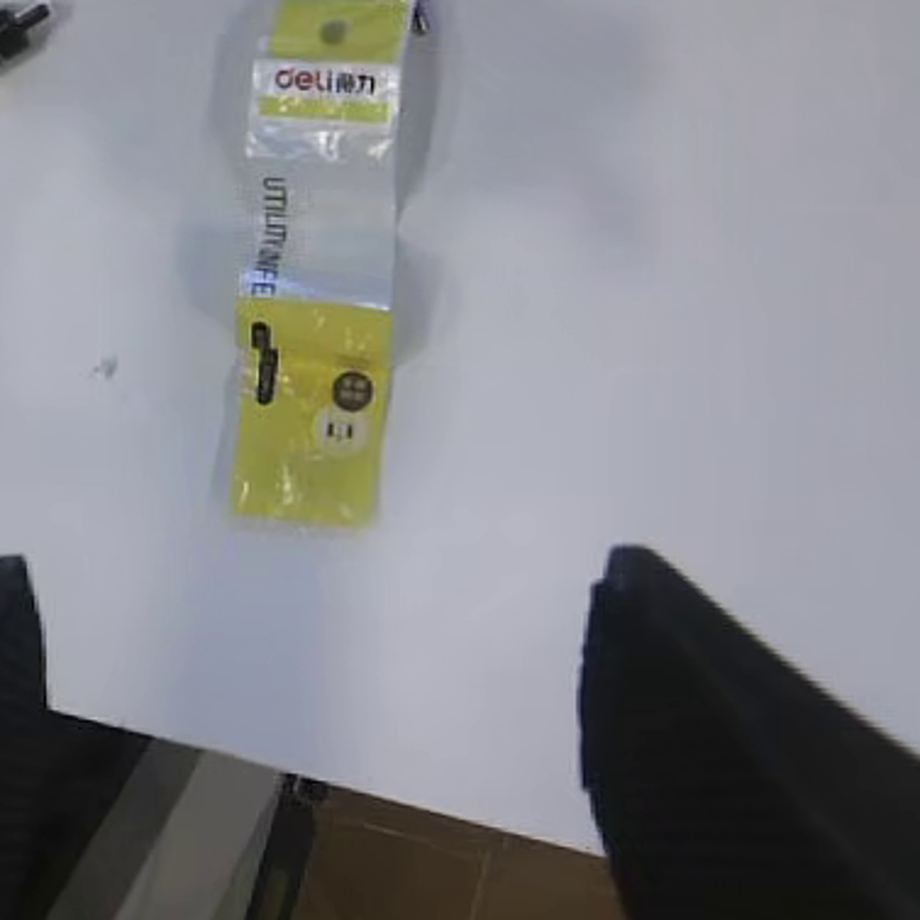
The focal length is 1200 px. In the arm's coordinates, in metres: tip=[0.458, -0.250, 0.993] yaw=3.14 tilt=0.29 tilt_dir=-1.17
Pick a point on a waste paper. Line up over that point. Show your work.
Waste paper: at (318, 296)
Where the gripper would land: (375, 319)
Error right in the image: about -0.015 m
Error up in the image: about 0.005 m
Image right, in the arm's axes = (cos(yaw), sin(yaw)) = (cos(3.14), sin(3.14)) = (-1.000, 0.002)
Image up, in the arm's axes = (-sin(yaw), cos(yaw)) = (-0.002, -1.000)
Move = error right * image right + error up * image up = -0.015 * (-1.000, 0.002) + 0.005 * (-0.002, -1.000) = (0.015, -0.005) m
New position = tip + move = (0.458, -0.250) + (0.015, -0.005) = (0.473, -0.255) m
Length of the move = sqrt(0.015^2 + (-0.005)^2) = 0.016 m
Lined up before moving (within 0.02 m)? 0.016 < 0.02, so yes
